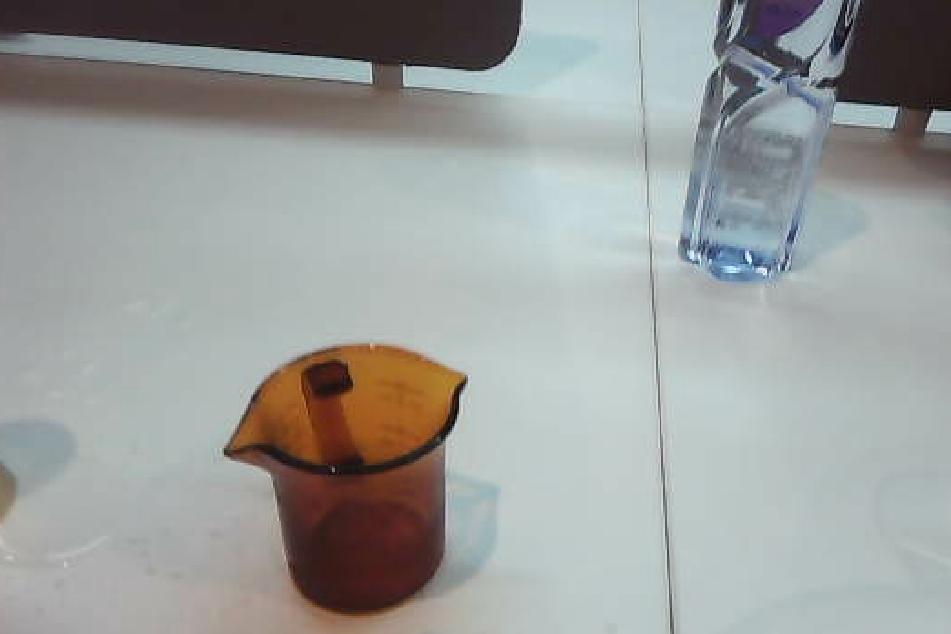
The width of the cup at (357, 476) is 57 mm.
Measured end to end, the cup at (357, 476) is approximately 80 mm.
